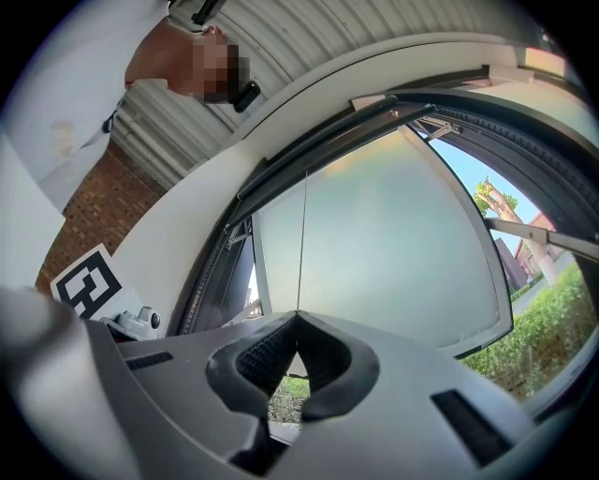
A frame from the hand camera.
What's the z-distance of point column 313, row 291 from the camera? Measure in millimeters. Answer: 485mm, roughly.
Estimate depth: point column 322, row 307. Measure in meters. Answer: About 0.451m from the camera.
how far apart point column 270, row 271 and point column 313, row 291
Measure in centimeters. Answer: 21.8cm or so.
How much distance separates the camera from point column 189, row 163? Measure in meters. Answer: 1.465m.
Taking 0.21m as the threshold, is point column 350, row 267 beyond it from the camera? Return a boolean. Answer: True
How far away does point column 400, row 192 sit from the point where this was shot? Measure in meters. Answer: 0.396m from the camera.
